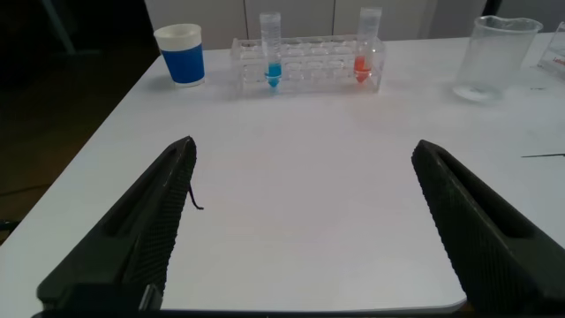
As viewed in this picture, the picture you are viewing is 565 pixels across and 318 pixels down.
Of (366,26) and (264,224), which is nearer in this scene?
(264,224)

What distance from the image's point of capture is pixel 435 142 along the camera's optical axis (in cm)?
36.2

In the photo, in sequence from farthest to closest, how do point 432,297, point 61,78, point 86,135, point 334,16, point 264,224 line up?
point 61,78
point 86,135
point 334,16
point 264,224
point 432,297

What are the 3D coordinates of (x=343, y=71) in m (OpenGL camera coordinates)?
(0.107, 0.138, -0.457)

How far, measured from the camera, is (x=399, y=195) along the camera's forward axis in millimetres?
297

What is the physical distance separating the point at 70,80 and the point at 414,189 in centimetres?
296.7

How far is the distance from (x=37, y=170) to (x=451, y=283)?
1.97m

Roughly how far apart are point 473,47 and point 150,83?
0.54 meters

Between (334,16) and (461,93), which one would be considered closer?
(461,93)

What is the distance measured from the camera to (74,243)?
0.27m

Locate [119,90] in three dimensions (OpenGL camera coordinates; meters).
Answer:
(-1.254, 0.536, -2.256)

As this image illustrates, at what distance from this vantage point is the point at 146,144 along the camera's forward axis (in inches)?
15.20

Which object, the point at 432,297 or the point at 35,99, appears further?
the point at 35,99

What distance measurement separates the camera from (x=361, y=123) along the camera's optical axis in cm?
40.3

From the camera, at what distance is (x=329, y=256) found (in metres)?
0.25

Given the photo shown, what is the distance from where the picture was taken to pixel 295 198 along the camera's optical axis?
30.0 centimetres

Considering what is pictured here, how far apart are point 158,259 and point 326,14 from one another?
139.0 centimetres

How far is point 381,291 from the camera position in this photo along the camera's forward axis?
22.2 centimetres

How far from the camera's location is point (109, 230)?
0.07m

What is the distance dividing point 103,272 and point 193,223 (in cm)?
22.7

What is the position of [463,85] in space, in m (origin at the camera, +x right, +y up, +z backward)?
(0.293, 0.114, -0.445)

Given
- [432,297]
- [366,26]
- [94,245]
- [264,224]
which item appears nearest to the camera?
[94,245]

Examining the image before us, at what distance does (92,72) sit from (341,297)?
3.00 m
